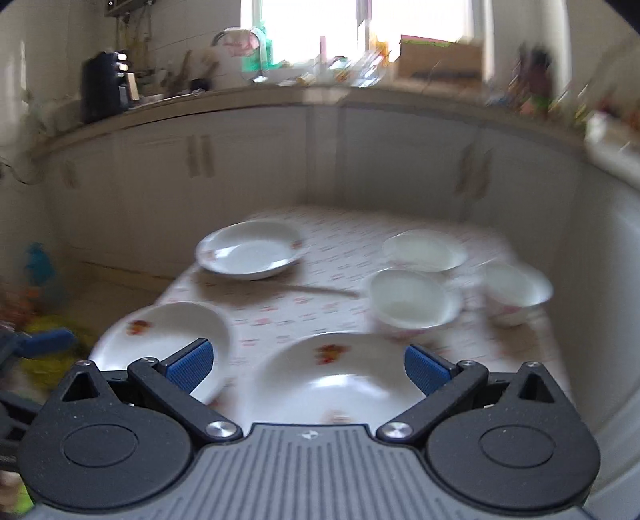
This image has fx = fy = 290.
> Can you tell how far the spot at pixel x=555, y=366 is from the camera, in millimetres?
It's 272 millimetres away.
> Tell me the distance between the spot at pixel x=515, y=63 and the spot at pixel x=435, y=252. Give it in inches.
Just about 42.4 inches.
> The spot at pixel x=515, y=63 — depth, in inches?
Approximately 29.6 inches.
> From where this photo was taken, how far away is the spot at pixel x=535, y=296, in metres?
Roughly 0.323 metres.
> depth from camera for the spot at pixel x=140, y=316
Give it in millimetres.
It's roughly 347 millimetres from the lens.
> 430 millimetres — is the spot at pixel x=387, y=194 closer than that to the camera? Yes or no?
no
